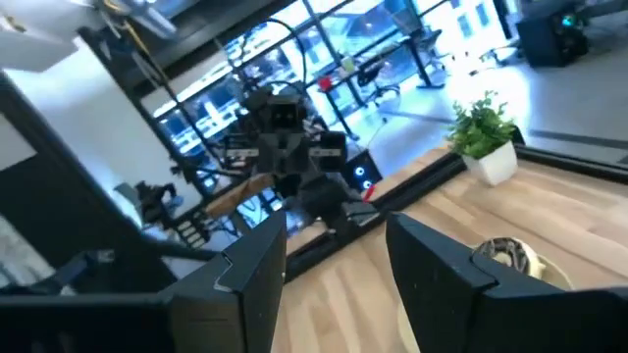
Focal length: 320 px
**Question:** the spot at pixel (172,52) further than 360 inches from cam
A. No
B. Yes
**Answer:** A. No

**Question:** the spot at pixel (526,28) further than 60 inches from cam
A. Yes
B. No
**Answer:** A. Yes

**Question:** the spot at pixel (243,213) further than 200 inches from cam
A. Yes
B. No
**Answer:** B. No

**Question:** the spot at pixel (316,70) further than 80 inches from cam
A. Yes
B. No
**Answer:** A. Yes

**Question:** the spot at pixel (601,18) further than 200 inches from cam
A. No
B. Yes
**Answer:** A. No

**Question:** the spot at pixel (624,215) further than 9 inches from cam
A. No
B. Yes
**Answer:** B. Yes

